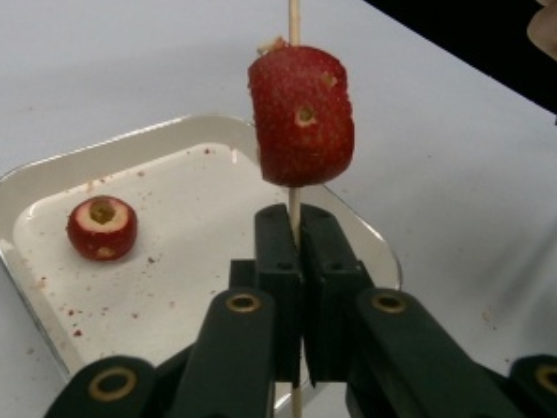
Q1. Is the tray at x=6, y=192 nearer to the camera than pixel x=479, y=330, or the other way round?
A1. tray at x=6, y=192

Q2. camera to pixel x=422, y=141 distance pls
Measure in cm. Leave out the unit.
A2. 32.3

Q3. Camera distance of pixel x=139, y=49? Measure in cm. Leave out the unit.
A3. 30.8

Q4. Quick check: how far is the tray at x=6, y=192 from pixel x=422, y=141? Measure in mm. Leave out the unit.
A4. 280

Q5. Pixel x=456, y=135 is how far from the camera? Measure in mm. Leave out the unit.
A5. 343

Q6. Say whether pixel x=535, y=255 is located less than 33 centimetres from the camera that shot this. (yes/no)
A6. yes

